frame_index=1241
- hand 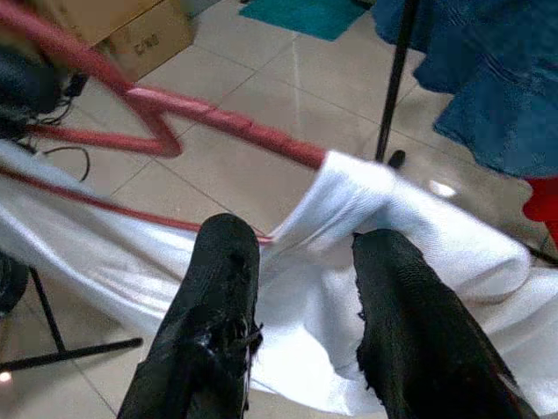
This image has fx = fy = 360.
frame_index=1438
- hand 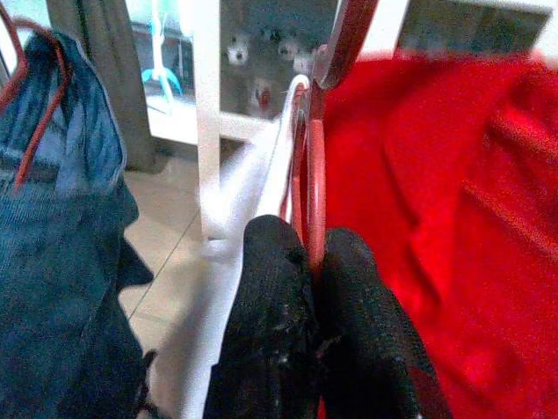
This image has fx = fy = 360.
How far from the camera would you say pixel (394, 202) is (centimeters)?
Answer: 22.1
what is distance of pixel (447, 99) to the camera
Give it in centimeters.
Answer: 18.5
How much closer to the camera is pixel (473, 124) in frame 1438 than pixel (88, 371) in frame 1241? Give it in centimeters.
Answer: 69.3
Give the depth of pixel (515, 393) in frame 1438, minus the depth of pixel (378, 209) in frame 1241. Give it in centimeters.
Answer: 10.4
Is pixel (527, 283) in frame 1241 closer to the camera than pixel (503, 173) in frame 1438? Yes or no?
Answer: Yes.
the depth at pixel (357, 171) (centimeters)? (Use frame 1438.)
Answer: 23.8
